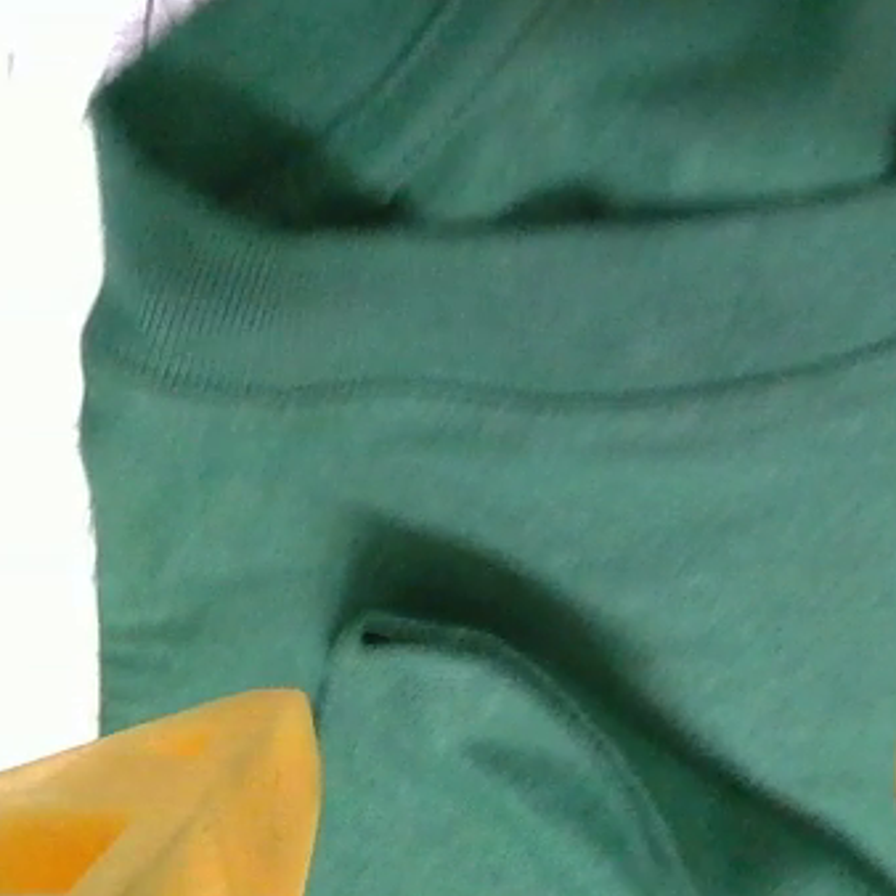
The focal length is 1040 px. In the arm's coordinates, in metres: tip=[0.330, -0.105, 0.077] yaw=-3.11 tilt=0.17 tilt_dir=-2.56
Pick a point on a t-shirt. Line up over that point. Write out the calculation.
T-shirt: pixel (825, 258)
Going straight down, the gripper lands at: (545, 446)
Gap right in the image ≈ 0.040 m
Gap up in the image ≈ 0.026 m
Image right, in the arm's axes = (cos(yaw), sin(yaw)) = (cos(-3.11), sin(-3.11)) = (-1.000, -0.032)
Image up, in the arm's axes = (-sin(yaw), cos(yaw)) = (0.032, -1.000)
Move = gap right × image right + gap up × image up = 0.040 × (-1.000, -0.032) + 0.026 × (0.032, -1.000) = (-0.039, -0.027) m
Target = tip + move = (0.330, -0.105) + (-0.039, -0.027) = (0.291, -0.132) m
Length of the move = √((-0.039)² + (-0.027)²) = 0.047 m
Already lined up (within 0.02 m)? 0.047 ≥ 0.02, so no
